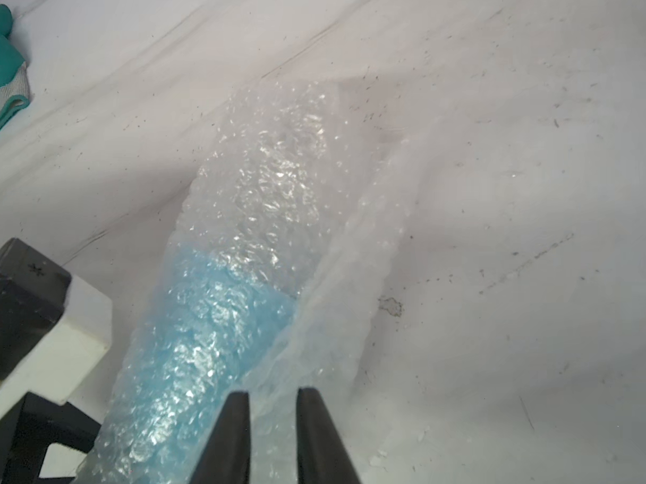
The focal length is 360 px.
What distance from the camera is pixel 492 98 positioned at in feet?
0.78

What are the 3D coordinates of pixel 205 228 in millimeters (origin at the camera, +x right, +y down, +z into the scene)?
(-54, -6, 156)

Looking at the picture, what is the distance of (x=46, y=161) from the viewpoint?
32.5 cm

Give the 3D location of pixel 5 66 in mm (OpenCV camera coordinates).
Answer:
(-391, -200, 368)

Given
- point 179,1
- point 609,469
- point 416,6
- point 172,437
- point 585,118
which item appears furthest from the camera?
point 179,1

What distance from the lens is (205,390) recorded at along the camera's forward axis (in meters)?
0.15

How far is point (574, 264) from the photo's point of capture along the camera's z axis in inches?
8.01

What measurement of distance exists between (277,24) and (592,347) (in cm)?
30.0

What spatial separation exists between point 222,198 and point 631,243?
20.0 cm

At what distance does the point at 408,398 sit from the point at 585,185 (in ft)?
0.46

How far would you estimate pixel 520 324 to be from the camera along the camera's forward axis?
0.20 meters

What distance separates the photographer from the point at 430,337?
20.7 cm

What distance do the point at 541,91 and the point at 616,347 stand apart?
13.6cm

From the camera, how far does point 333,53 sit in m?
0.28

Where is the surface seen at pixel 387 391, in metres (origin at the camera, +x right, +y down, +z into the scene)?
(0.031, 0.072, 0.204)

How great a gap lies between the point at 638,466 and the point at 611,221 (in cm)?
10.1

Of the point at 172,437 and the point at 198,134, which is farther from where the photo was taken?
the point at 198,134

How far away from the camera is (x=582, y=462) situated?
0.598ft

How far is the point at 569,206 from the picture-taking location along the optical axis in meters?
0.21

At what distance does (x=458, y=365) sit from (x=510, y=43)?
0.19 m

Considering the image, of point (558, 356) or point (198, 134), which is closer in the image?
point (558, 356)

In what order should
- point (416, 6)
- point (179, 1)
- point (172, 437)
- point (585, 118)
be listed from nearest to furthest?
point (172, 437)
point (585, 118)
point (416, 6)
point (179, 1)
